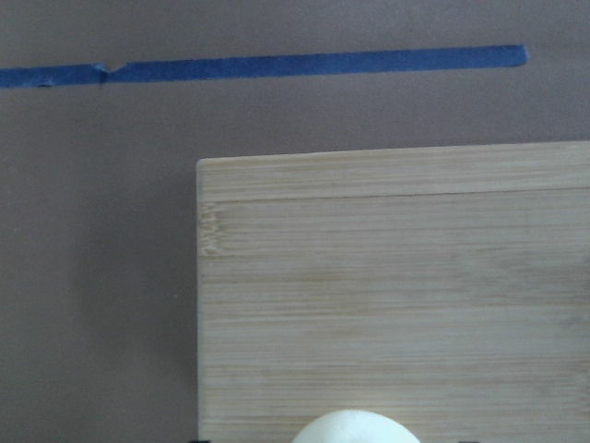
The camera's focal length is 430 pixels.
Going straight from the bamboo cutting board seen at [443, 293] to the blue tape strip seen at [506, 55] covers 4.5 in.
